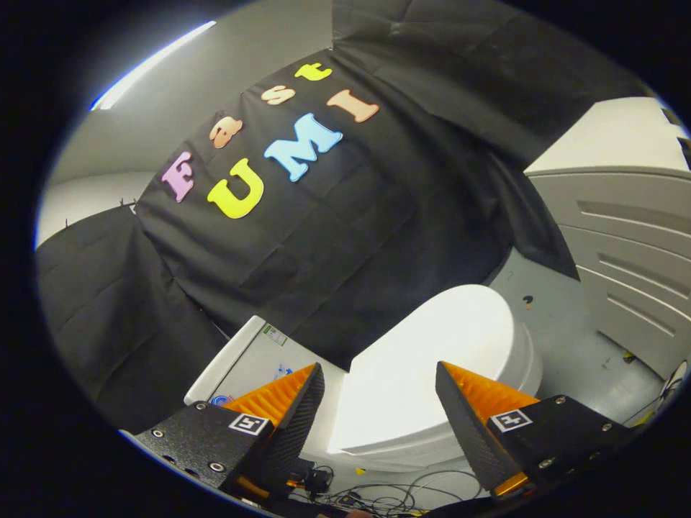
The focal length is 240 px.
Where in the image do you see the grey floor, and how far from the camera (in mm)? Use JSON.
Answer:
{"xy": [563, 323], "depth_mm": 465}

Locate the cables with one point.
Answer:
(399,493)

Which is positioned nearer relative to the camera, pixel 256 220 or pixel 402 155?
pixel 402 155

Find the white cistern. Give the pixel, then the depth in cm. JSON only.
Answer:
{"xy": [243, 356], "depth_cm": 43.1}

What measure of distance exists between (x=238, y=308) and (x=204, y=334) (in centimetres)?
25.5

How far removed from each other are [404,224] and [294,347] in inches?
30.59

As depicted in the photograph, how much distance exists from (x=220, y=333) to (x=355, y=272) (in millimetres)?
807

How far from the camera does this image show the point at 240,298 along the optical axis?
3.741 ft

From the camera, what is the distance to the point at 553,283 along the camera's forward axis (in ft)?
2.028

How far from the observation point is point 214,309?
3.617 feet

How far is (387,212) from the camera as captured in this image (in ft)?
3.472

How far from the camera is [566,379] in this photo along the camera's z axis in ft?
1.051

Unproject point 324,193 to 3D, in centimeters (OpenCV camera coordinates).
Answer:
(-10.6, -35.8, 109.5)

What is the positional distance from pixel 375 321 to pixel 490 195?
0.914 meters

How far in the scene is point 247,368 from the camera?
0.408 metres

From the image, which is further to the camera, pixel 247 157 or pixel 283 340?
pixel 247 157

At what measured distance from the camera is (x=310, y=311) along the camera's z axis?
3.669ft

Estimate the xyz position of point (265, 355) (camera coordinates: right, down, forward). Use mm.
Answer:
(-189, 245, 472)

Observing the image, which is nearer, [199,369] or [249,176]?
[199,369]

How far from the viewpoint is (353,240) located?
108.4 cm
